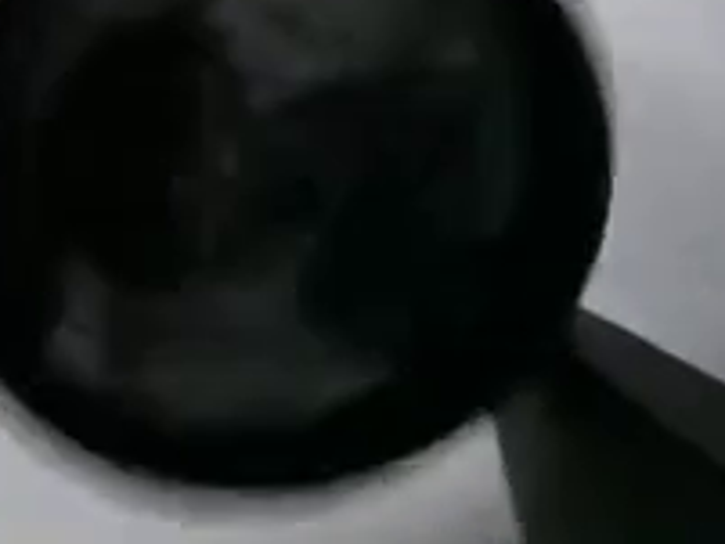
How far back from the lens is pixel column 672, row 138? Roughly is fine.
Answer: 0.29 m
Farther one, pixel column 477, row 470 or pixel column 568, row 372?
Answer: Pixel column 477, row 470
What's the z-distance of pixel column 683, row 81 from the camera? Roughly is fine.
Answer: 0.28 m
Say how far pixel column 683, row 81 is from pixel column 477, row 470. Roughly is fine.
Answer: 0.11 m
